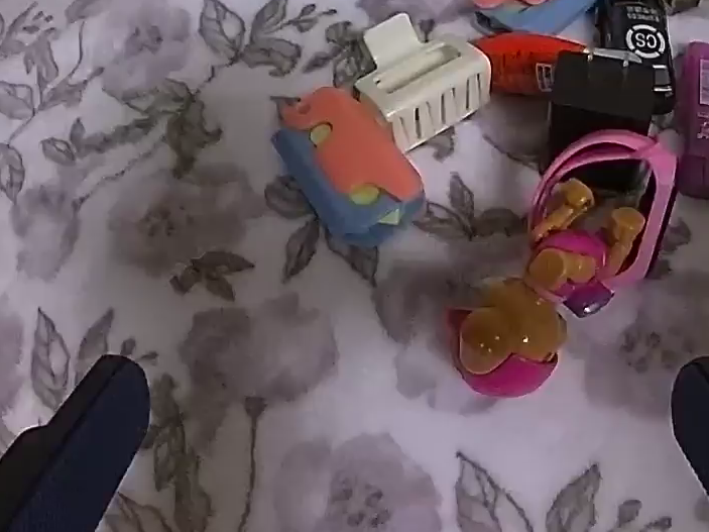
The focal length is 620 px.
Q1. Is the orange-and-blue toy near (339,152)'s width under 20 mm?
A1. Nope

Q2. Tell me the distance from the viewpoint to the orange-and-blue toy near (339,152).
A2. Roughly 25.1 cm

